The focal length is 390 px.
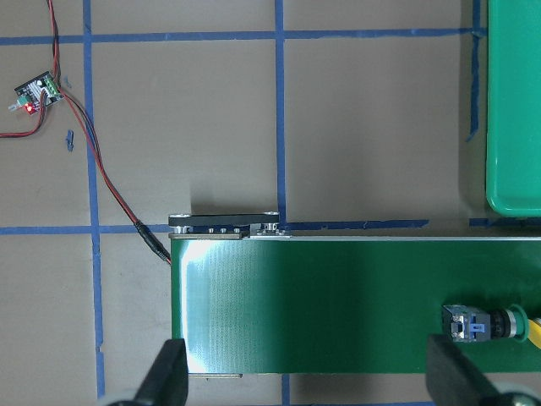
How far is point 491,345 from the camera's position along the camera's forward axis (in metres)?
0.430

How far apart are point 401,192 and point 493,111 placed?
0.470 ft

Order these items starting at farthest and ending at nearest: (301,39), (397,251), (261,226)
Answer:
(301,39) → (261,226) → (397,251)

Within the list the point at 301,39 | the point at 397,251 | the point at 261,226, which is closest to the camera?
the point at 397,251

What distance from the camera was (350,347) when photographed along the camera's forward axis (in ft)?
1.411

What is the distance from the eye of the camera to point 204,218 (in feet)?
1.425

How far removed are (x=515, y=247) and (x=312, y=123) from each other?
269mm

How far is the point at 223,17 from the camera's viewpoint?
1.595 feet

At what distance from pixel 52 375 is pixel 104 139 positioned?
0.313 m

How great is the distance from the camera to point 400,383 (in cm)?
50.9

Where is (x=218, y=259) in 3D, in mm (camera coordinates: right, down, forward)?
(-59, 60, 427)

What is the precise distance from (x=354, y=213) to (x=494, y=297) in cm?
17.9

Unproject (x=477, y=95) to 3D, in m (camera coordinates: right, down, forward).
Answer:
(0.256, -0.137, 0.491)

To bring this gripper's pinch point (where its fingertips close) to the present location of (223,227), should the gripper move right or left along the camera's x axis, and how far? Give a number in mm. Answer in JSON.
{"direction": "left", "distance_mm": 68}

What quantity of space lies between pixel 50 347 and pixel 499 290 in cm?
54.9

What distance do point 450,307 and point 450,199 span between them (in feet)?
0.468

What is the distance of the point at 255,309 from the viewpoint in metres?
0.429

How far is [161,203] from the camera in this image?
498mm

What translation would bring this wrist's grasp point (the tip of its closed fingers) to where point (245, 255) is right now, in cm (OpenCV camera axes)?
(-4.2, -0.2, 26.6)

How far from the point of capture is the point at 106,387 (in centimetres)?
50.9

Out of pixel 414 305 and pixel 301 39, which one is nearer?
pixel 414 305

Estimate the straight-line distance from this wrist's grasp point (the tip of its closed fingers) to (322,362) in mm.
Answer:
298

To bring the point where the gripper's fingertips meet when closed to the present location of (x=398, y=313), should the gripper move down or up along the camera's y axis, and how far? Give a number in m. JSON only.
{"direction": "down", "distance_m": 0.062}

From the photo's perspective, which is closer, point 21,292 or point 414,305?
point 414,305

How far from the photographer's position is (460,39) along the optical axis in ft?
1.600

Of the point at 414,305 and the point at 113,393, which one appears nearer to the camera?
the point at 414,305

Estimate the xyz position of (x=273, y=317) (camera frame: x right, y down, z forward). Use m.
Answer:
(0.001, 0.124, 0.429)
